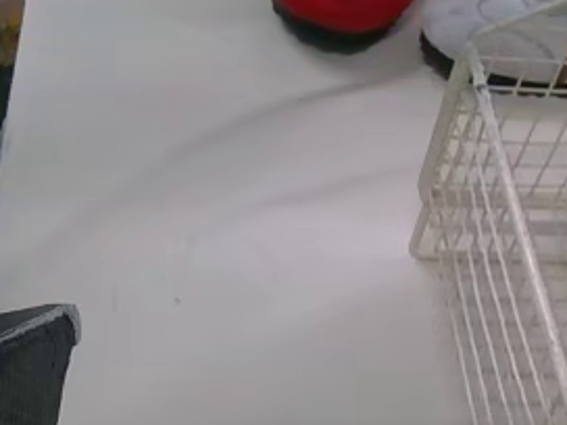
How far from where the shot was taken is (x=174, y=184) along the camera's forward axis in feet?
1.210

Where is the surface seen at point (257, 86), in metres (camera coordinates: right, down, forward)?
(-0.013, -0.062, 0.418)

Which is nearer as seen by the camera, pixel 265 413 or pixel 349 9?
pixel 265 413

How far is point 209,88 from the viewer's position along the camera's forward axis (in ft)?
1.369

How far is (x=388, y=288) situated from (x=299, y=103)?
0.121 meters

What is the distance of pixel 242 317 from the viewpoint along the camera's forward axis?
0.318 metres

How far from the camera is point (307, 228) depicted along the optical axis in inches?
13.86

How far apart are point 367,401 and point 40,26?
0.277m

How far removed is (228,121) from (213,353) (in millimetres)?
134

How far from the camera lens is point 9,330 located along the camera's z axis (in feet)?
0.272

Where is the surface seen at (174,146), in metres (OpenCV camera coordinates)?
(-0.051, -0.030, 0.387)

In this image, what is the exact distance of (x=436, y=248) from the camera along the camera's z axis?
34.3 cm

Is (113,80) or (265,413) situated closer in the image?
(265,413)

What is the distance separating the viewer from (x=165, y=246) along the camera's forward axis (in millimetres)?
343

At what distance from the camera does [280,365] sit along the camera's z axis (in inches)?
11.91

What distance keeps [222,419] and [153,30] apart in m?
0.240

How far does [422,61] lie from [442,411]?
20.9 centimetres

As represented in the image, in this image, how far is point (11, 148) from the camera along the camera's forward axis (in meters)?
0.383

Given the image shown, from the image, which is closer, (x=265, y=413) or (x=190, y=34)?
(x=265, y=413)

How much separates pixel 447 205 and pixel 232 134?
0.114 m

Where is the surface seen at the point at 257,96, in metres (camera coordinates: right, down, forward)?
(-0.013, -0.056, 0.413)
